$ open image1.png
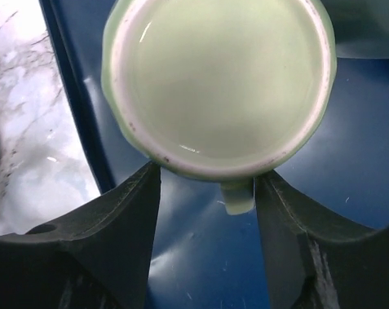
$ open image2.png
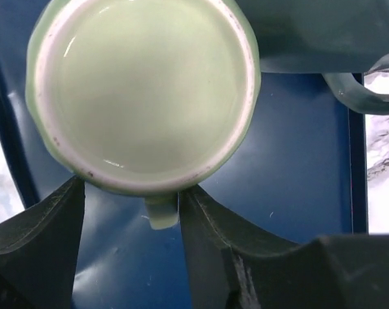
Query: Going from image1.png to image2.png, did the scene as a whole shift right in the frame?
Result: no
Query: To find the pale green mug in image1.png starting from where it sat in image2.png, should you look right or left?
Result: right
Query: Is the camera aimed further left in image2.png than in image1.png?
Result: no
